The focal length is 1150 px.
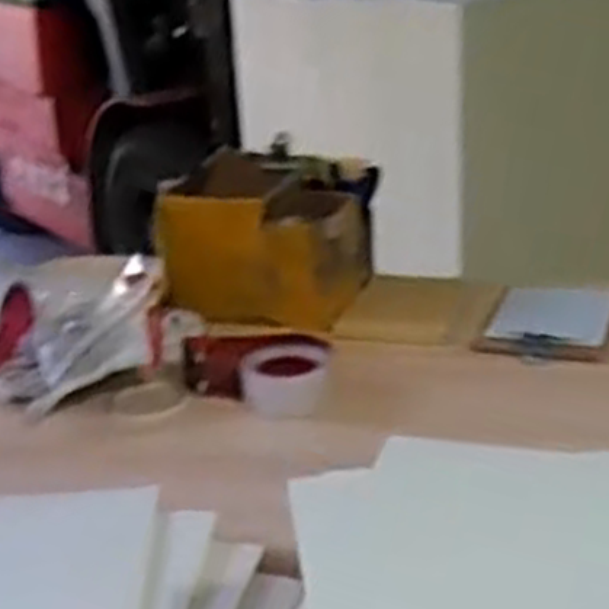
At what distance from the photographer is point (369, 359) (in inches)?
46.72

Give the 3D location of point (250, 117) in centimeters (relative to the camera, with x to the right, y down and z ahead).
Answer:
(-12.6, -43.7, 271.9)

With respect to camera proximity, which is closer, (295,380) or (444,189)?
(295,380)

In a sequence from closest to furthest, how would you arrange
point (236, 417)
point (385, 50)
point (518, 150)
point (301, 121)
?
point (236, 417) → point (518, 150) → point (385, 50) → point (301, 121)

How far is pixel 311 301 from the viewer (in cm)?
135.2

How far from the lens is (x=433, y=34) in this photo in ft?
7.147

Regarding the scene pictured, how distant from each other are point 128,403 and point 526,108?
1130 millimetres

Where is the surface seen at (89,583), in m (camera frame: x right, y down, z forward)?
(-0.160, 0.208, 0.843)

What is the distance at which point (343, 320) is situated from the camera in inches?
53.74

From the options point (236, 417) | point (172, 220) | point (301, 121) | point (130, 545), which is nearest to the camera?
point (130, 545)

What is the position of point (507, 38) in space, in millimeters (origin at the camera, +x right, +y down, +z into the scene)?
(355, -463, 2047)

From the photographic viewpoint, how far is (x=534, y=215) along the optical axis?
208.0 cm

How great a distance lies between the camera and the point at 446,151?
7.261 ft

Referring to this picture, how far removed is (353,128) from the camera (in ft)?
7.946

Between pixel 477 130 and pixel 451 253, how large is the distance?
25.4cm

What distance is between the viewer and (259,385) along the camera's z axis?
1161 millimetres

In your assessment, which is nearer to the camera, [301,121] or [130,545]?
[130,545]

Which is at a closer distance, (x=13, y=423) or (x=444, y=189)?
(x=13, y=423)

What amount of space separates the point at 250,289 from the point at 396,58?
1.079 m

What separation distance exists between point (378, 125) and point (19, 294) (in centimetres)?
120.5

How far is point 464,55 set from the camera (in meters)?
2.110

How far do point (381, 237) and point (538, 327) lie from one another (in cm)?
106.9

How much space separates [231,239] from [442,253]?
1018 millimetres
